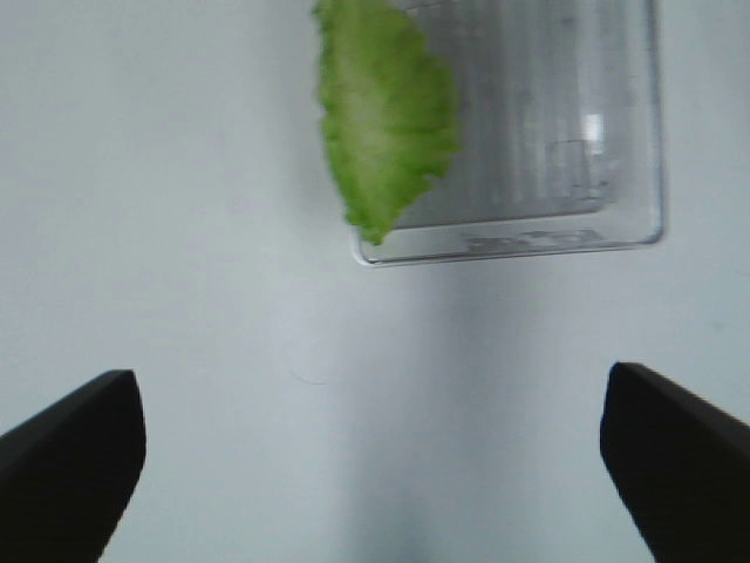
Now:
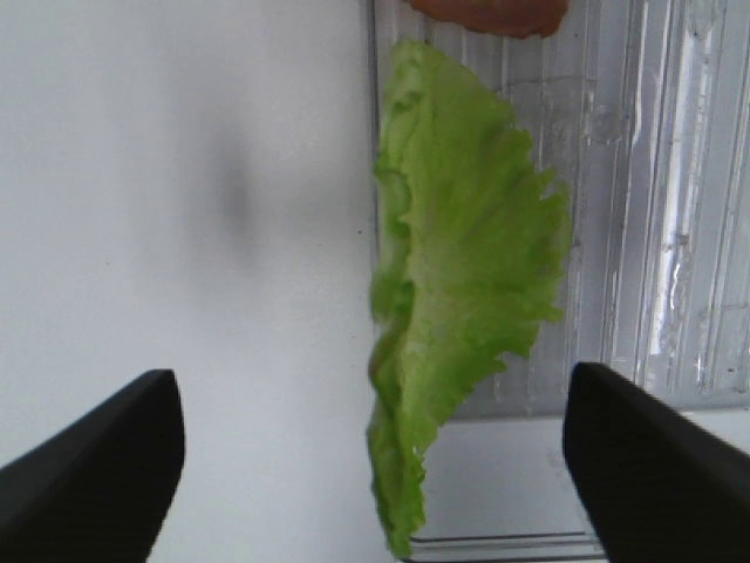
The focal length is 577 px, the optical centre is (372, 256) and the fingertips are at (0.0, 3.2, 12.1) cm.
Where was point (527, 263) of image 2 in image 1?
[433, 114]
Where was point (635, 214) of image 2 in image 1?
[499, 78]
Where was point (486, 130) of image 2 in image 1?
[399, 33]
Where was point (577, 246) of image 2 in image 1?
[468, 105]
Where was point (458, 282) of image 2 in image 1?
[391, 125]
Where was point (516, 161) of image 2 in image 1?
[417, 50]
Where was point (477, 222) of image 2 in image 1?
[398, 87]
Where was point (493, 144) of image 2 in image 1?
[403, 41]
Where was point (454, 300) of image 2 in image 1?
[389, 136]
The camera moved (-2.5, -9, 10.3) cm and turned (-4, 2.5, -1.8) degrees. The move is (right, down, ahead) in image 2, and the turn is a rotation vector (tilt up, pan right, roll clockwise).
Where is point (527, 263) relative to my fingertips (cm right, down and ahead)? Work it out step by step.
In image 1: (433, 114)
Lens distortion: small
With the camera's turn undone = (433, 114) rotated by (4, -2.5, 1.8) degrees = (414, 73)
Parallax in y = 73 - 263 = -190 px
Pixels from centre = 73 - 256 = -183 px
Depth = (focal length × move down - pixels from centre × move ahead) / parallax = (577 × (-9) - (-183) × 10.3) / (-190) = (-5193 - (-1884.9)) / (-190) = -3308.1 / (-190) = 17.4 cm
Right of the camera = (x - centre x) × depth / focal length = (527 - 372) × 17.4 / 577 = 4.7 cm
Down from the camera = (y - centre y) × depth / focal length = (263 - 256) × 17.4 / 577 = 0.2 cm
Offset = (right, down, depth) - fingertips = (4.7, 0.2, 17.4) - (0.0, 3.2, 12.1) = (4.7, -3.0, 5.3) cm
Is that point where the fingertips would close? no
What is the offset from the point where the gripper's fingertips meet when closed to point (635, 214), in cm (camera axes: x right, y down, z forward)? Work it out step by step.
In image 1: (499, 78)
Lens distortion: small
With the camera's turn undone = (499, 78) rotated by (4, -2.5, 1.8) degrees = (482, 38)
Parallax in y = 38 - 214 = -176 px
Pixels from centre = 38 - 256 = -218 px
Depth = (focal length × move down - pixels from centre × move ahead) / parallax = (577 × (-9) - (-218) × 10.3) / (-176) = (-5193 - (-2245.4)) / (-176) = -2947.6 / (-176) = 16.7 cm
Right of the camera = (x - centre x) × depth / focal length = (635 - 372) × 16.7 / 577 = 7.6 cm
Down from the camera = (y - centre y) × depth / focal length = (214 - 256) × 16.7 / 577 = -1.2 cm
Offset = (right, down, depth) - fingertips = (7.6, -1.2, 16.7) - (0.0, 3.2, 12.1) = (7.6, -4.4, 4.6) cm
Is that point where the fingertips would close? no
